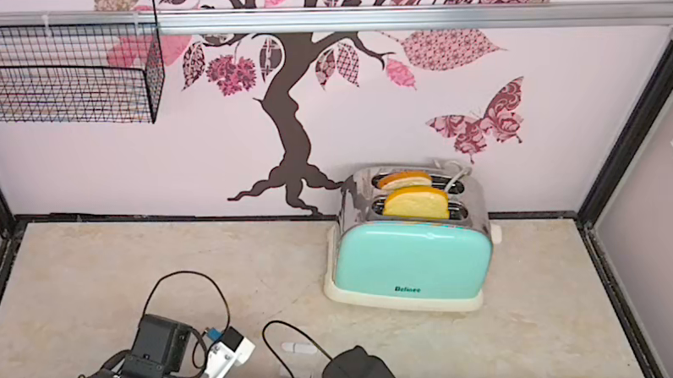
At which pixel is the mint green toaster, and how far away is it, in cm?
(404, 240), 97.1 cm
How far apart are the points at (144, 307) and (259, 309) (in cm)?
39.0
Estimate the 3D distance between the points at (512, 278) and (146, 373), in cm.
75.4
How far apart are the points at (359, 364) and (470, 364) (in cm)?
45.4
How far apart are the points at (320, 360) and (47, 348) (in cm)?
46.9
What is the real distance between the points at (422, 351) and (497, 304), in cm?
18.0
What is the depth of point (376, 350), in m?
1.04
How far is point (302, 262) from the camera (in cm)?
116.9
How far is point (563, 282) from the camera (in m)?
1.14
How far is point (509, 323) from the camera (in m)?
1.08
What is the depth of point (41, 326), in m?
1.07
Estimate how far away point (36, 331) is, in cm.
106.9
